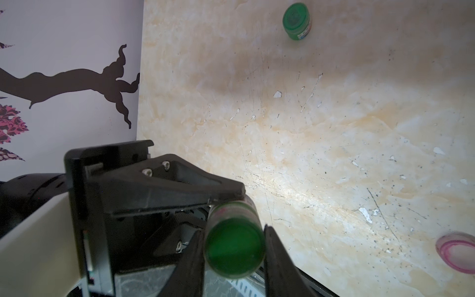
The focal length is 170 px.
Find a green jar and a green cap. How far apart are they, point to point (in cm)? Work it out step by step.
Green jar: at (296, 20), depth ≈ 22.6 cm
Green cap: at (235, 244), depth ≈ 8.4 cm
Offset across the image ≈ 22.1 cm
Depth offset = 22.6 - 8.4 = 14.2 cm
Straight-line distance = sqrt(offset across the image^2 + depth offset^2) = sqrt(22.1^2 + 14.2^2) = 26.3 cm
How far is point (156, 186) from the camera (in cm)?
9.4
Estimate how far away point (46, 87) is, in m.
0.410
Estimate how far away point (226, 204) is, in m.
0.095
